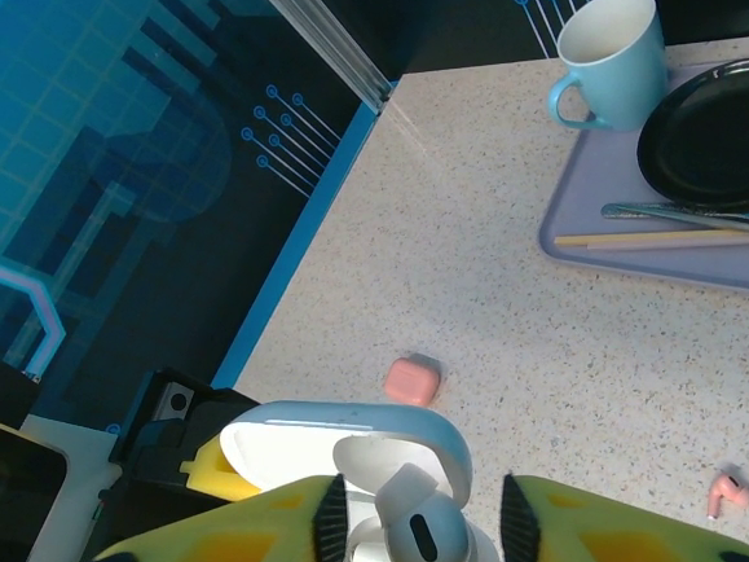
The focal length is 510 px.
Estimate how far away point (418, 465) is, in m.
0.099
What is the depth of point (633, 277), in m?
0.439
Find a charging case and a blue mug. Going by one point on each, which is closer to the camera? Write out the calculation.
Charging case: pixel (280, 443), depth ≈ 10.8 cm
Blue mug: pixel (630, 60), depth ≈ 41.8 cm
Comparison: 10.8 < 41.8
Closer: charging case
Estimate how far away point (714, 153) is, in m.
0.426
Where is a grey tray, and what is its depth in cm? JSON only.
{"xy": [602, 174], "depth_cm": 49.6}
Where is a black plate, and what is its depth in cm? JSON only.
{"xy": [738, 135], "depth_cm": 42.1}
